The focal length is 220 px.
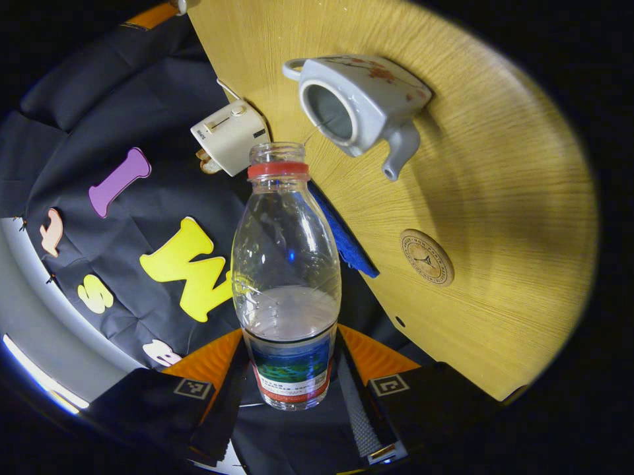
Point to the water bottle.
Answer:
(286, 277)

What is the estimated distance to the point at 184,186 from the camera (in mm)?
517

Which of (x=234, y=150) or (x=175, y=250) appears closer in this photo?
(x=234, y=150)

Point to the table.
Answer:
(499,198)

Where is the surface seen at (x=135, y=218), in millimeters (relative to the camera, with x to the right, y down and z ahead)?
(-583, -78, 496)

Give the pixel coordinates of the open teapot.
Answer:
[357, 105]

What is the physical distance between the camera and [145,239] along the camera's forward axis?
0.512 m

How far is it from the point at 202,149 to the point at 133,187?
1.113 feet

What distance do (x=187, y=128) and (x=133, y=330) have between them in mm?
973

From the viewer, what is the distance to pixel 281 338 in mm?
87

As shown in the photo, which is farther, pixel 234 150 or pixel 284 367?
pixel 234 150

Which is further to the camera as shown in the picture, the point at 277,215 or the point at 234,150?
the point at 234,150

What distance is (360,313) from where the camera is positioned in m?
0.705

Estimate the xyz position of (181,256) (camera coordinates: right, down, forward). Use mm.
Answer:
(-406, 66, 541)

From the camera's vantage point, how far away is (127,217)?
489mm

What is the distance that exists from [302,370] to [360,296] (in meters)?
0.645

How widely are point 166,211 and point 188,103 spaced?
1.506 feet

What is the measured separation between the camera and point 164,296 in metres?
0.561

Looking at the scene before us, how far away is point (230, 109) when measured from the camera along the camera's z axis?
0.328 metres

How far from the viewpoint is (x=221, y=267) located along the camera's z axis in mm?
570
